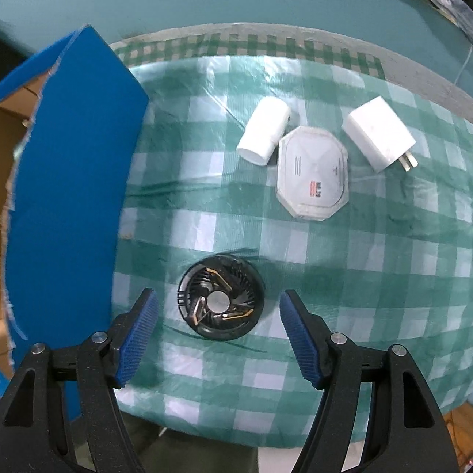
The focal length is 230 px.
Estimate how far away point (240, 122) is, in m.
0.173
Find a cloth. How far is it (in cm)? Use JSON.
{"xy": [410, 266], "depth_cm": 14.2}
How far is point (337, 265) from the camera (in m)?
0.155
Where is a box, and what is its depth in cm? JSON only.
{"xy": [38, 195], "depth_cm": 9.4}
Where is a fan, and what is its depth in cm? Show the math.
Pixel: (221, 289)
Edges: (177, 291), (263, 303)
Span in the image = √((263 - 177)² + (303 - 291)²) = 87 px
Physical span ≈ 5.8 cm
Distance = focal length · physical span / span in the image = 230 · 5.8 / 87 = 15.3 cm
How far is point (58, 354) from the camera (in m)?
0.063
